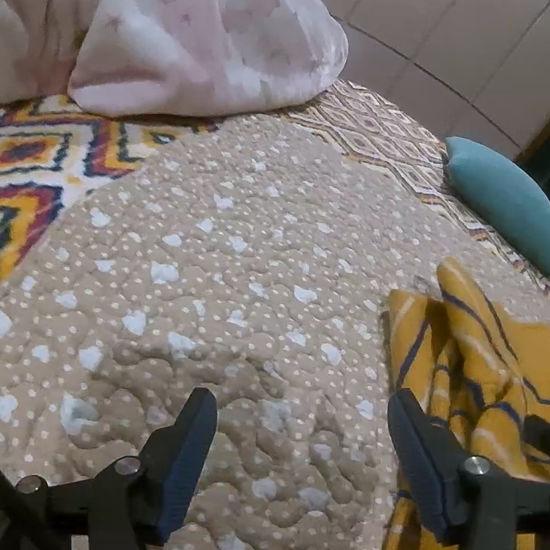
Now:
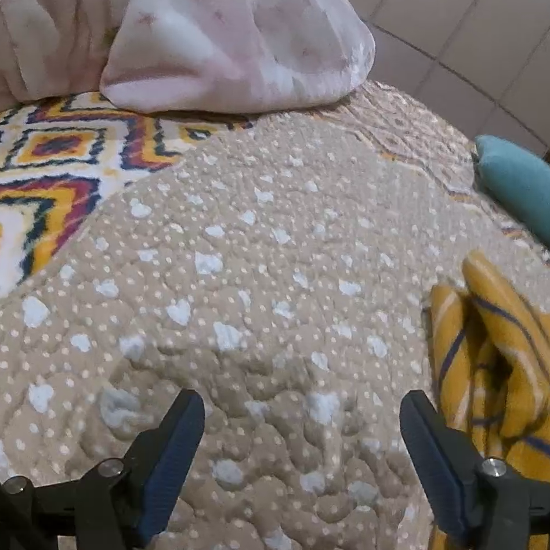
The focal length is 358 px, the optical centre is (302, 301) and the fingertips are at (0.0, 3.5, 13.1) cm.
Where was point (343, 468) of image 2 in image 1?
[295, 475]
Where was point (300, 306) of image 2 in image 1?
[254, 315]
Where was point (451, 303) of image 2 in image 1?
[409, 308]
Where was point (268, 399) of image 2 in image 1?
[220, 408]
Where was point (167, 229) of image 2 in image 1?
[125, 238]
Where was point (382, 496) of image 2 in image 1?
[333, 501]
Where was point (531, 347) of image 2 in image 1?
[496, 348]
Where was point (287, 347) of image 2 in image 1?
[240, 356]
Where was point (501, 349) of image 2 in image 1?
[465, 350]
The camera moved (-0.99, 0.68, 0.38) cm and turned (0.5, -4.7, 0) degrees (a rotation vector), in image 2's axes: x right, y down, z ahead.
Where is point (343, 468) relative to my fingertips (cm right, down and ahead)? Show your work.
Match in image 1: (295, 475)
Lens distortion: too large to triangulate
Depth by eye: about 15.4 cm
Right of the camera: about 1.9 cm
Down from the camera: about 7.8 cm
From the fingertips = (right, down, depth) - fingertips = (1.9, 7.8, 15.4) - (0.0, 3.5, 13.1) = (1.9, 4.3, 2.3) cm
Is that point where the fingertips would close? no
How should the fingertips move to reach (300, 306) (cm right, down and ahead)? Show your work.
Match in image 1: (254, 315)
Lens distortion: small
With the camera's turn undone = (254, 315) rotated by (-0.5, 4.7, 0) degrees = (284, 318)
Shift in x = 284 - 300 = -16 px
Pixels from centre = 284 - 302 = -18 px
Depth = (focal length * move right - pixels from centre * move ahead) / shift = (358 * (-0.99) - (-18) * 0.38) / (-16) = (-354.42 - (-6.84)) / (-16) = -347.58 / (-16) = 21.7 cm
Right of the camera = (x - centre x) * depth / focal length = (300 - 302) * 21.7 / 358 = -0.1 cm
Down from the camera = (y - centre y) * depth / focal length = (306 - 301) * 21.7 / 358 = 0.3 cm
From the fingertips = (right, down, depth) - fingertips = (-0.1, 0.3, 21.7) - (0.0, 3.5, 13.1) = (-0.1, -3.2, 8.6) cm
Is that point where the fingertips would close? no
